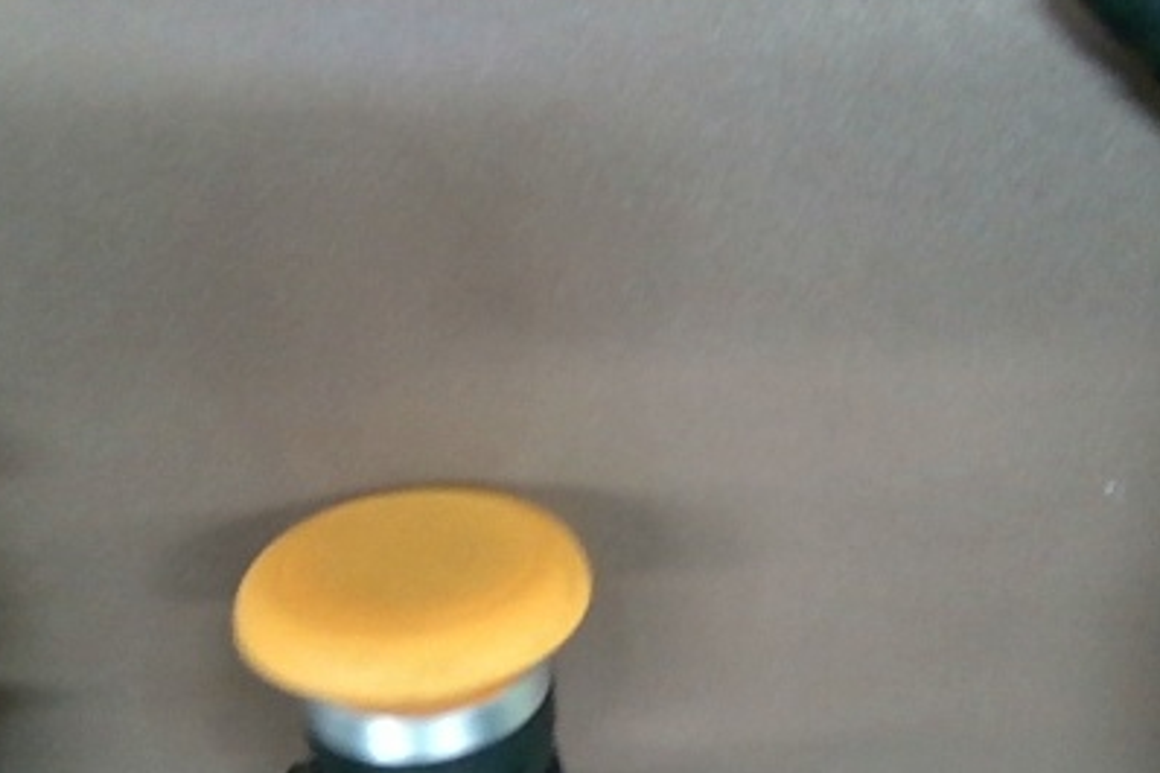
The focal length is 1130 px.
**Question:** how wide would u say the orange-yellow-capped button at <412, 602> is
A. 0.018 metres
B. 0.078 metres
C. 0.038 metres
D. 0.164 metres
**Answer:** C. 0.038 metres

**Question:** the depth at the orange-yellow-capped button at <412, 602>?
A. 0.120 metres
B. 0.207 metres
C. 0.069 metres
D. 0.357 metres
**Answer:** A. 0.120 metres

